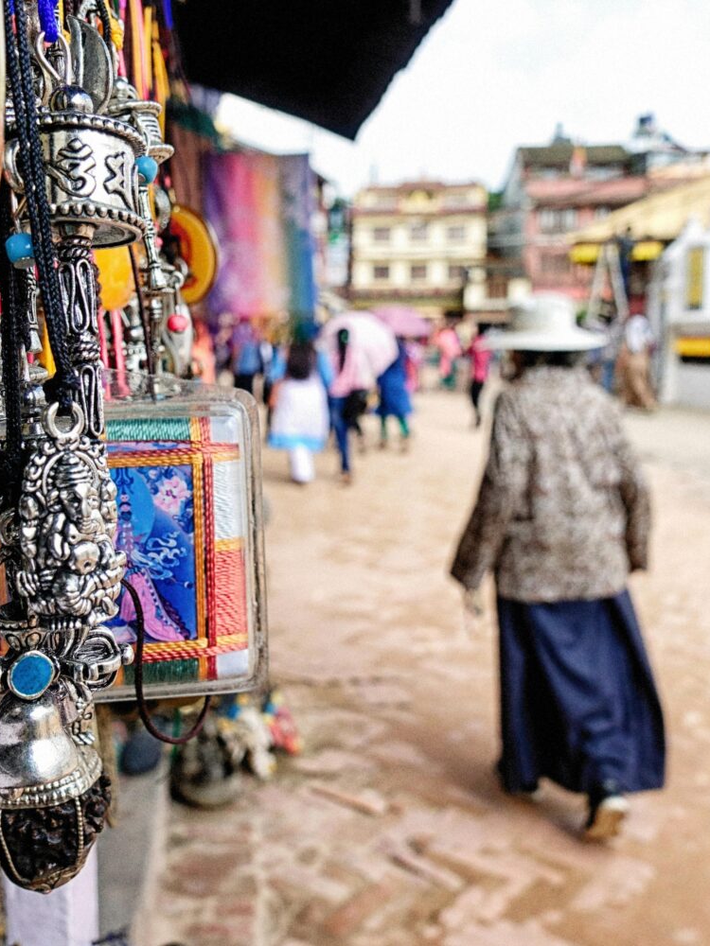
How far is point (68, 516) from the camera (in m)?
0.64
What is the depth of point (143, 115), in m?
0.79
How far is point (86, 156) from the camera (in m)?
0.66
